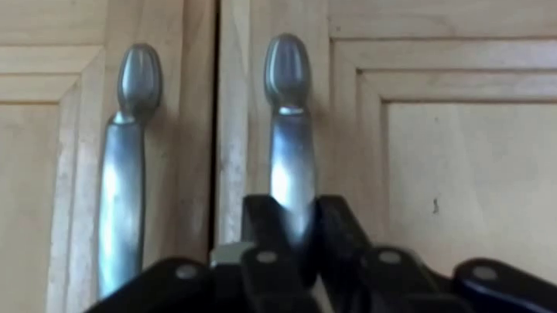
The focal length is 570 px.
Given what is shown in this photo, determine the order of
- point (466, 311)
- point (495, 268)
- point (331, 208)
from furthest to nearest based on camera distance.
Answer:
point (331, 208) → point (495, 268) → point (466, 311)

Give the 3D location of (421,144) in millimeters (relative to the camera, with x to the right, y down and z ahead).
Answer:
(47, -4, 202)

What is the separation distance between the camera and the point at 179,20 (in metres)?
0.201

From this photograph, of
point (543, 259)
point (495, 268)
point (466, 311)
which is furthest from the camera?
point (543, 259)

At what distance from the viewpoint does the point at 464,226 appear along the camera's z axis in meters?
0.196

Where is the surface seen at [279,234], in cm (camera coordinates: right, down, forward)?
(0.0, 2.0, 14.3)

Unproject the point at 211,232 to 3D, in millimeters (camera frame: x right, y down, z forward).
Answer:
(-22, 25, 188)

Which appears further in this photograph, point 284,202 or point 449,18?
point 449,18

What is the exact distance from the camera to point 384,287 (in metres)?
0.122

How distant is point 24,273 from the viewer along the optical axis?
19.0 centimetres

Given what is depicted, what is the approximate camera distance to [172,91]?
0.195 meters

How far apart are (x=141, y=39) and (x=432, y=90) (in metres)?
0.102

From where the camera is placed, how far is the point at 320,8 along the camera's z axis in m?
0.207

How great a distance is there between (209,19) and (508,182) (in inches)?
4.56

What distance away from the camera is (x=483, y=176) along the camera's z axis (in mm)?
200

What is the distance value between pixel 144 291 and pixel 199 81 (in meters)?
0.105

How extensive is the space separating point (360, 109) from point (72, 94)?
0.103 m

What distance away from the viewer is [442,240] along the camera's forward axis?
0.640ft

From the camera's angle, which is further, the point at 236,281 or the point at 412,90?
the point at 412,90

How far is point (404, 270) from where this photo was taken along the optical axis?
12.8 cm

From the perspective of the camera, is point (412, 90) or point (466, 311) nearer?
point (466, 311)

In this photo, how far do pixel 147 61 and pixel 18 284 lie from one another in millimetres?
91

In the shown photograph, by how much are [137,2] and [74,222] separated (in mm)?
82
